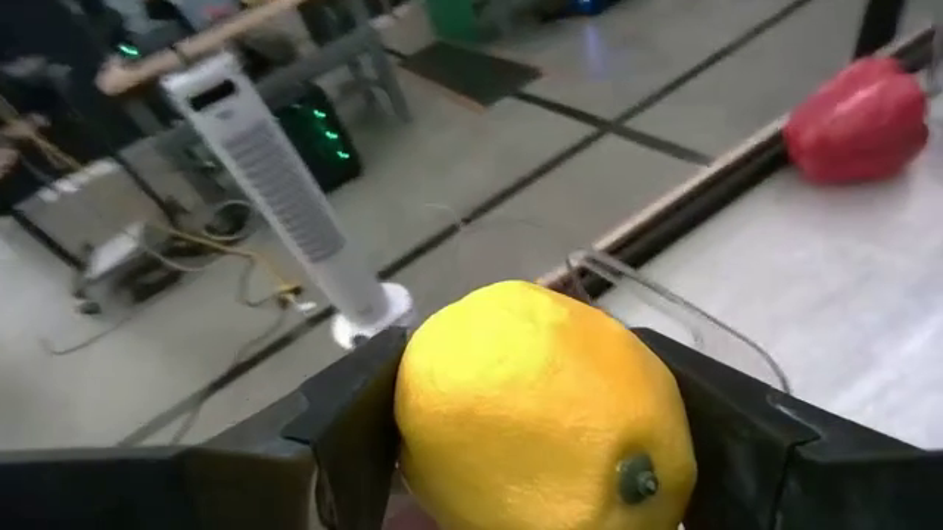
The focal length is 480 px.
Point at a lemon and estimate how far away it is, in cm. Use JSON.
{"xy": [541, 420], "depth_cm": 7.0}
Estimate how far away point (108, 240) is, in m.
2.995
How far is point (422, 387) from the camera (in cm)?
8.0
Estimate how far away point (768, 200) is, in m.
0.353
